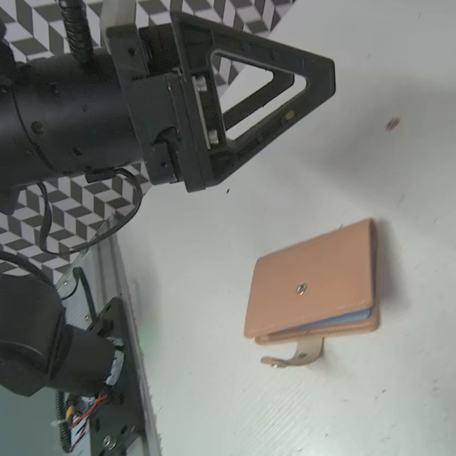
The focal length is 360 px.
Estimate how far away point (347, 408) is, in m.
0.222
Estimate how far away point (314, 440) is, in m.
0.227
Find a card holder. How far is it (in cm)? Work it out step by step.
Pixel: (313, 295)
Edge pixels: (244, 324), (374, 277)
Size in the image = √((374 − 244)² + (324 − 277)²) = 138 px
Real size ≈ 9.9 cm
Distance = focal length × real size / size in the image = 360 × 9.9 / 138 = 25.8 cm
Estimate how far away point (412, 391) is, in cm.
20.3
